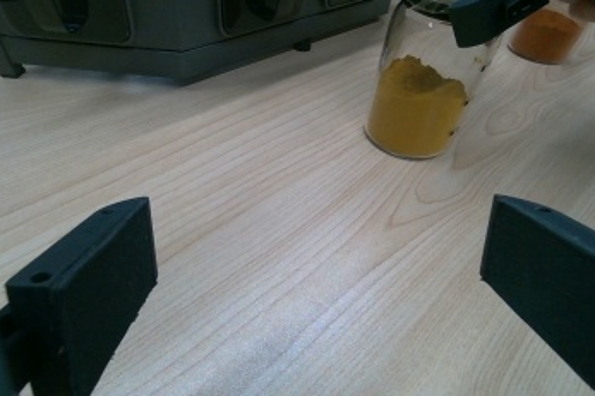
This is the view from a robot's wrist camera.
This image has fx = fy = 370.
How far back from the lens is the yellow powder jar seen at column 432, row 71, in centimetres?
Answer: I'd estimate 18.7 cm.
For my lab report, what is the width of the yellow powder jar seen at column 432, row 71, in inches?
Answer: I'd estimate 2.0 in.
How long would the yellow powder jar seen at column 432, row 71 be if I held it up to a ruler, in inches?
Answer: That's around 2.9 in.
